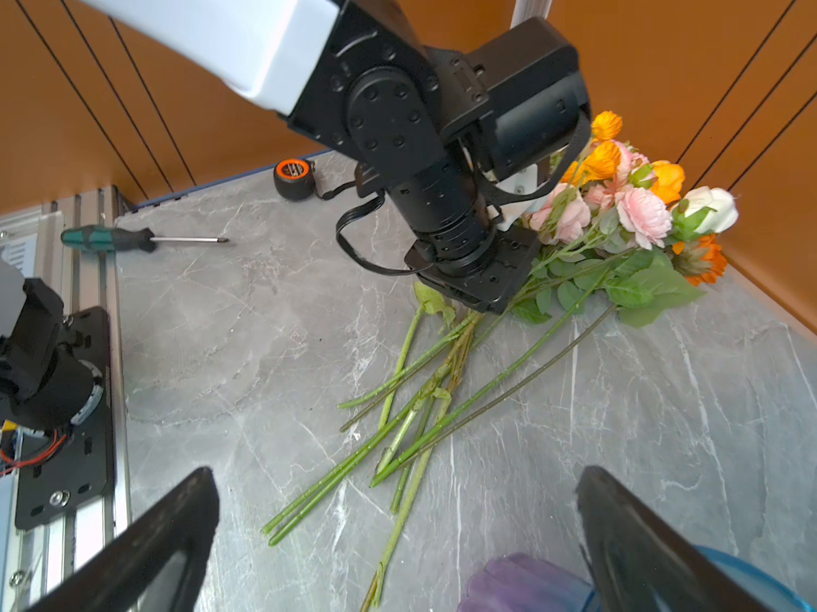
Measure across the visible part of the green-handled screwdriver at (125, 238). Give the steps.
Actual size ~ 20.3 cm
Opposite edges: (60, 238), (227, 238)
Apparent size = 227 - 60 = 167 px
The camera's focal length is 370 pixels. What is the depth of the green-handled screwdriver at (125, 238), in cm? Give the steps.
Distance = focal length * actual size / apparent size = 370 * 20.3 / 167 = 45.0 cm
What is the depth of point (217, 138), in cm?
56.8
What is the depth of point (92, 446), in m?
0.336
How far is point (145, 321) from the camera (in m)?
0.418
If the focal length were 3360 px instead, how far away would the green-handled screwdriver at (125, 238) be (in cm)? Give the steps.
Distance = focal length * actual size / apparent size = 3360 * 20.3 / 167 = 408.4 cm
